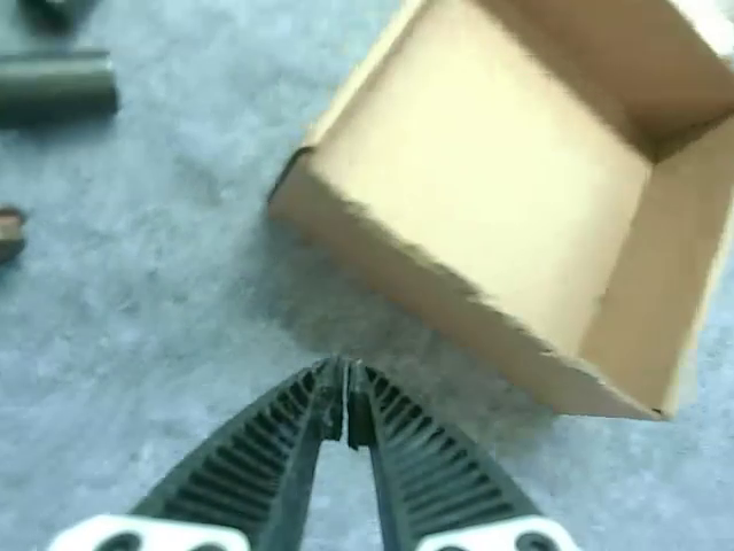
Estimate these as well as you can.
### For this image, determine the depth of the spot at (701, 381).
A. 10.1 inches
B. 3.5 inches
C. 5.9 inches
A.

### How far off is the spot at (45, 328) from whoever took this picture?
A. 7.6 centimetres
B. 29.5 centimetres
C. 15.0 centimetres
C.

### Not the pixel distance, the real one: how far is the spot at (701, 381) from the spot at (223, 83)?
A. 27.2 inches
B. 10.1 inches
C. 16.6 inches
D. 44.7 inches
B.

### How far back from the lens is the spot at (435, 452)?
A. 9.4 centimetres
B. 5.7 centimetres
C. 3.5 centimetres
A.

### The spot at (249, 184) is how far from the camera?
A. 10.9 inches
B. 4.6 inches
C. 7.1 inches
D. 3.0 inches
C.

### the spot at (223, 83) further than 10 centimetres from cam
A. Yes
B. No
A.

